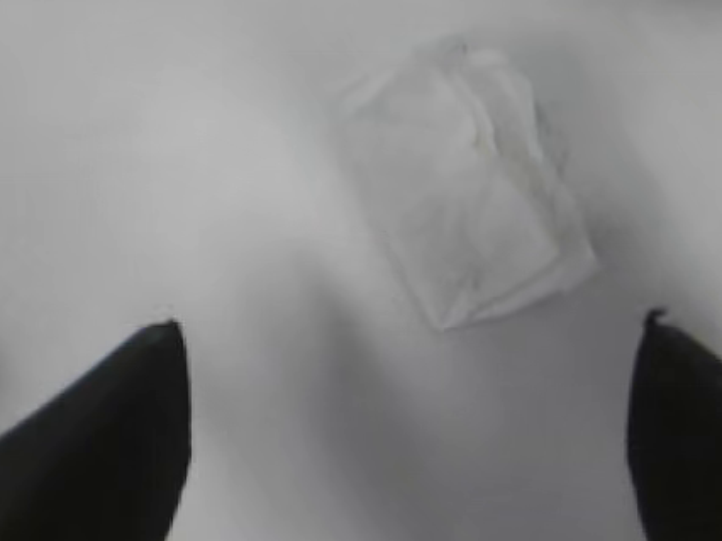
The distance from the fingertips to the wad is 8 centimetres.
